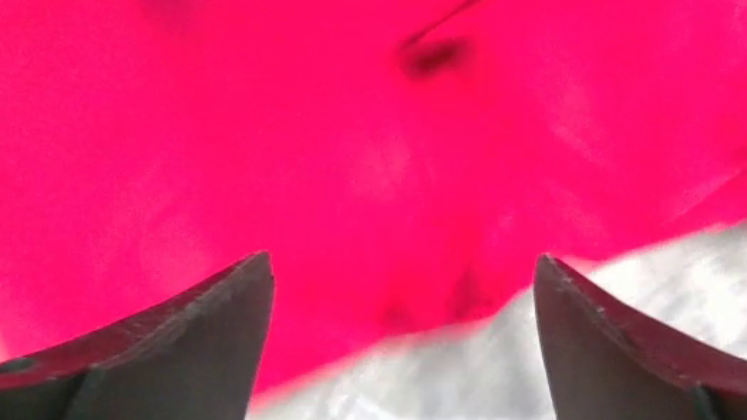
> How far do I need to slide sideways to line up with the cloth at x=417, y=79?
3 mm right.
